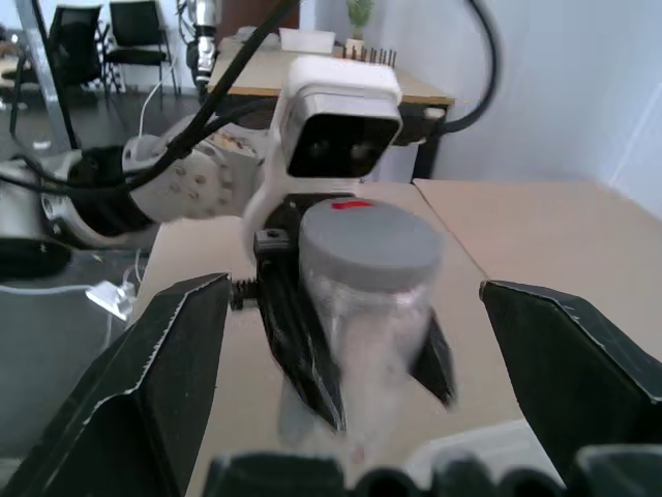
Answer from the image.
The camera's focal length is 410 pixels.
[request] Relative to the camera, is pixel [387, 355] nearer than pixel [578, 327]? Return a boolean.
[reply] false
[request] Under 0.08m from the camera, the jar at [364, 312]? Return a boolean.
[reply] false
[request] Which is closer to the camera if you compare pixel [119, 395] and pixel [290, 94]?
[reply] pixel [119, 395]
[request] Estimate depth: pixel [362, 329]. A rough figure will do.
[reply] 0.12m
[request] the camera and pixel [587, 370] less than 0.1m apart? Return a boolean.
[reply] true
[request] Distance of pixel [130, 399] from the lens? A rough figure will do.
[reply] 0.06m
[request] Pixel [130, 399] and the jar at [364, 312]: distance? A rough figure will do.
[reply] 0.07m
